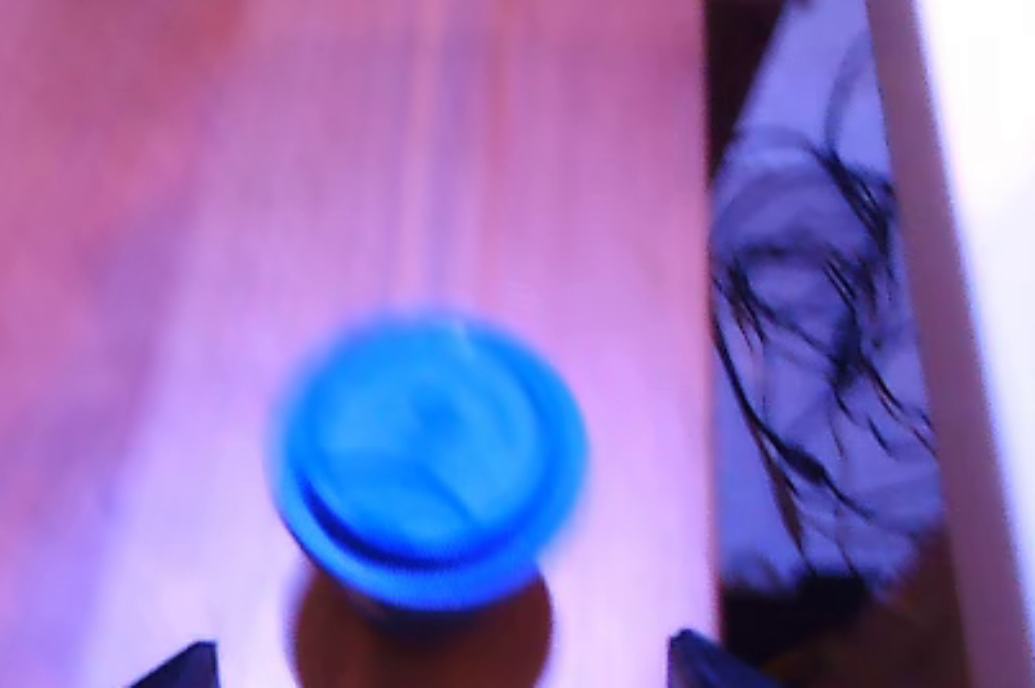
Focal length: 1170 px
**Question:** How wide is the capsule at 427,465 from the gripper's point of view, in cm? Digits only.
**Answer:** 3.4

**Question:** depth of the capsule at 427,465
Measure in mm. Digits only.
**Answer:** 127

